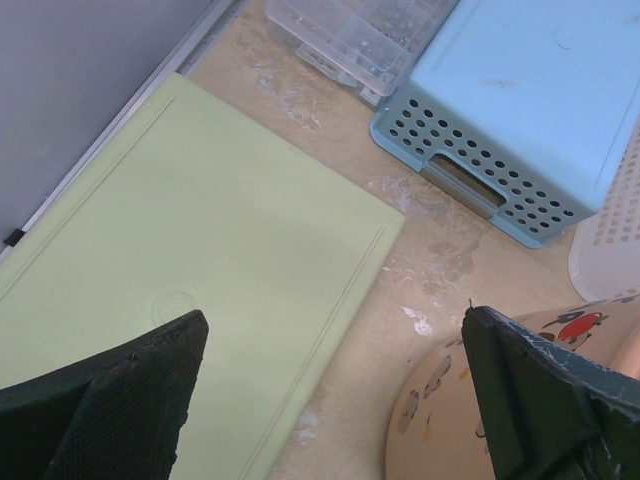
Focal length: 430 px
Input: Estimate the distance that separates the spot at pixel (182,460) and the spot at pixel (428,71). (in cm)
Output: That's roughly 31 cm.
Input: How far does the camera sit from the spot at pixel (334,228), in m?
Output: I'd say 0.29 m.
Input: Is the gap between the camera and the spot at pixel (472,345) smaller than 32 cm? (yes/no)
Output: Yes
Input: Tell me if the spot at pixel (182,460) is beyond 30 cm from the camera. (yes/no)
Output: No
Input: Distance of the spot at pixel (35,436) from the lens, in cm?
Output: Estimated at 7 cm.
